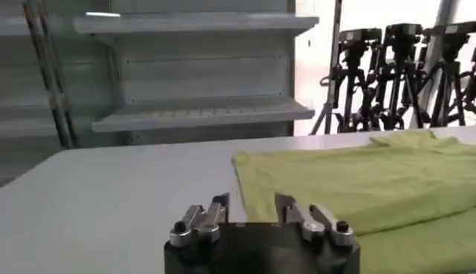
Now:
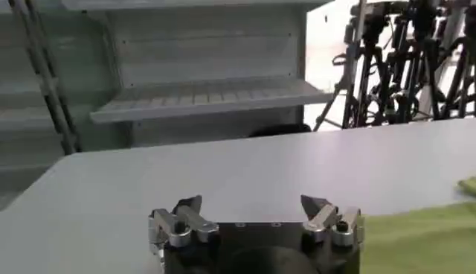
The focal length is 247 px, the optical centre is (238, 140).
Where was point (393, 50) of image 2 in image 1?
[372, 72]
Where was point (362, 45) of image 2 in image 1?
[345, 67]
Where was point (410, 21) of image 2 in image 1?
[389, 47]
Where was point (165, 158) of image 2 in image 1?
[146, 156]
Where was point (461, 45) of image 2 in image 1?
[440, 69]
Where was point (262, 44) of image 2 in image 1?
[254, 65]
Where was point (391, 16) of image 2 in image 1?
[370, 42]
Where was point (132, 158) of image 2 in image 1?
[119, 157]
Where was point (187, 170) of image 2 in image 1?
[162, 165]
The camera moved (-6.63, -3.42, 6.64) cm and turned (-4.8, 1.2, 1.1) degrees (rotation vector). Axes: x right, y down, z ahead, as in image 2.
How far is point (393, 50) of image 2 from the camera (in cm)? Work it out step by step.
In image 1: (372, 72)
Lens distortion: small
Without the rotation = (372, 72) rotated by (4.8, -1.2, -1.1) degrees = (367, 47)
Disparity in x = 367 - 393 = -26 px
Pixels from centre = 367 - 238 = 129 px
Depth = (focal length × move right - pixels from centre × move ahead) / disparity = (247 × (-6.63) - 129 × 6.64) / (-26) = (-1637.61 - 856.56) / (-26) = -2494.17 / (-26) = 95.9 cm
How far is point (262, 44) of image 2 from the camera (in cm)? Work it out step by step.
In image 1: (254, 65)
Lens distortion: small
Without the rotation = (254, 65) rotated by (4.8, -1.2, -1.1) degrees = (248, 42)
Disparity in x = 248 - 262 = -14 px
Pixels from centre = 248 - 238 = 10 px
Depth = (focal length × move right - pixels from centre × move ahead) / disparity = (247 × (-6.63) - 10 × 6.64) / (-14) = (-1637.61 - 66.4) / (-14) = -1704.01 / (-14) = 121.7 cm
